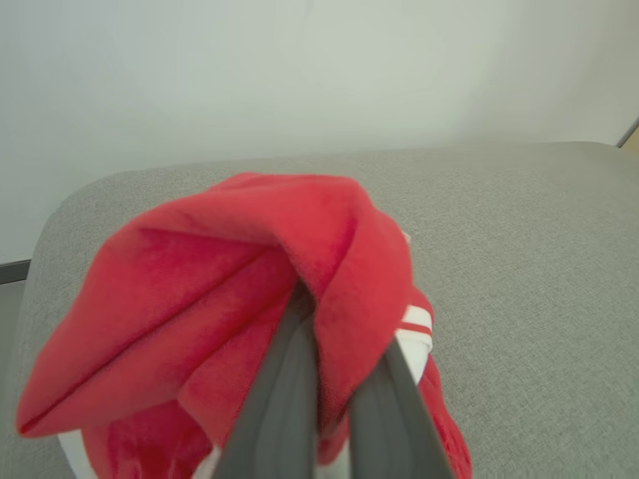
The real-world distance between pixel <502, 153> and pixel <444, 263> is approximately 24.2 cm.
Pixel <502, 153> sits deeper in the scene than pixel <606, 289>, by 14.4 cm.
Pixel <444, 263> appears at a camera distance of 27.7 cm.
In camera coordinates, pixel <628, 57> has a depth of 87.6 cm.
